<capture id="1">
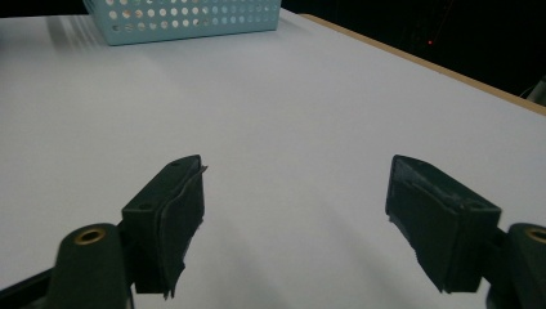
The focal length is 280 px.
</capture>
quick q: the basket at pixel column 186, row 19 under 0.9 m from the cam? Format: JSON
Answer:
{"estimate": true}
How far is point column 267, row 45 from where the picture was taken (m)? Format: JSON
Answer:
{"estimate_m": 0.41}
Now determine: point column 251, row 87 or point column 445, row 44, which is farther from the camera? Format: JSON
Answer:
{"estimate": "point column 445, row 44"}
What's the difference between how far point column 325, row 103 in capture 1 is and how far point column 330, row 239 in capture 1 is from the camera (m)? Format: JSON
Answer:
{"estimate_m": 0.13}
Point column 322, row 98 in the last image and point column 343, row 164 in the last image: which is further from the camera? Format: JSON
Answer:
{"estimate": "point column 322, row 98 in the last image"}
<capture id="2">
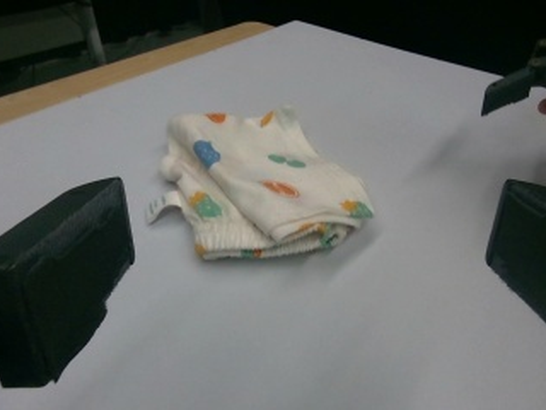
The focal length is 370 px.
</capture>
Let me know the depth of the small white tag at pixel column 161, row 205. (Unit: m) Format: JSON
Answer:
{"estimate_m": 0.26}
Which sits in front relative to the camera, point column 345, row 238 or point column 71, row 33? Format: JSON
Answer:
{"estimate": "point column 345, row 238"}
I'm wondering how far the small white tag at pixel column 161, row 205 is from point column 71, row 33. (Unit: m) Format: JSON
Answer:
{"estimate_m": 1.74}
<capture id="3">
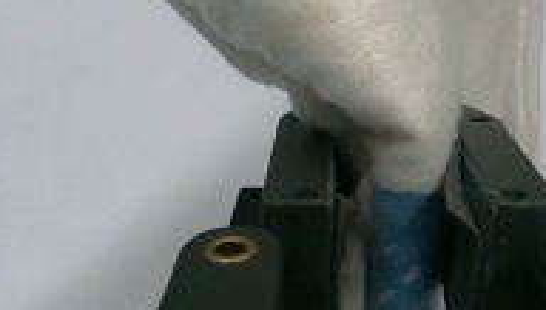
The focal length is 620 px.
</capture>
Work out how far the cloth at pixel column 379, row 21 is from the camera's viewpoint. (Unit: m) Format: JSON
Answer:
{"estimate_m": 0.08}
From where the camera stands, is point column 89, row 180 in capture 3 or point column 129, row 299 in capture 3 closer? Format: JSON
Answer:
{"estimate": "point column 129, row 299 in capture 3"}
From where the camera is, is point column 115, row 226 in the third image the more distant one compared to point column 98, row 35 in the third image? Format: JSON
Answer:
{"estimate": false}
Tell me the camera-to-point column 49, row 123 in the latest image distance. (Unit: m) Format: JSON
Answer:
{"estimate_m": 0.26}
